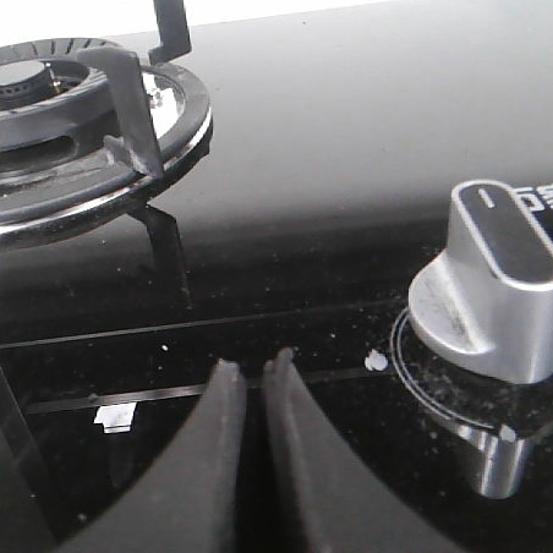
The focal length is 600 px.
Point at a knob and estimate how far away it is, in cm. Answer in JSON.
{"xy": [496, 305], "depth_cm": 13.6}
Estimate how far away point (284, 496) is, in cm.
7.5
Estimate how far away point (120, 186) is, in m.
0.260
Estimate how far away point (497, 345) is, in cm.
14.1
